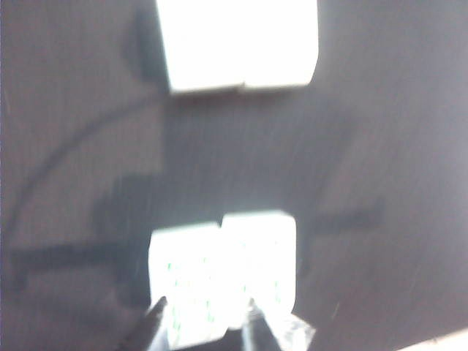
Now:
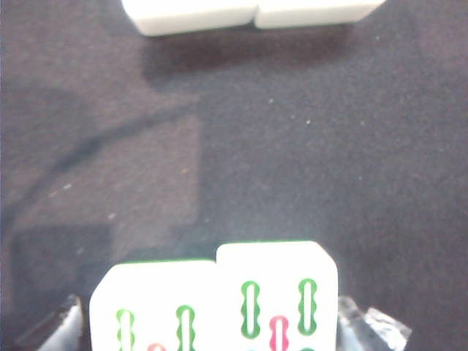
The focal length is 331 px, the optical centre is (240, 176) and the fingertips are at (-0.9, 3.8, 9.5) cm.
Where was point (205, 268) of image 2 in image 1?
[215, 232]
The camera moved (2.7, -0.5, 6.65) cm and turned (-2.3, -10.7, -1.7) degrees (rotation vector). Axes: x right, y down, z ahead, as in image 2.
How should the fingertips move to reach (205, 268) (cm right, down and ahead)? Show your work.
Match in image 1: (215, 232)
Lens distortion: small
With the camera's turn undone = (215, 232) rotated by (2.3, 10.7, 1.7) degrees = (276, 219)
Shift in x = 276 - 205 = 71 px
Pixels from centre = 276 - 240 = 36 px
Depth = (focal length * move right - pixels from centre * move ahead) / shift = (331 * 2.7 - 36 * 6.65) / 71 = (893.7 - 239.4) / 71 = 654.3 / 71 = 9.2 cm
Right of the camera = (x - centre x) * depth / focal length = (205 - 240) * 9.2 / 331 = -1.0 cm
Down from the camera = (y - centre y) * depth / focal length = (268 - 176) * 9.2 / 331 = 2.6 cm
Offset = (right, down, depth) - fingertips = (-1.0, 2.6, 9.2) - (-0.9, 3.8, 9.5) = (-0.1, -1.2, -0.3) cm
Between the fingers? maybe
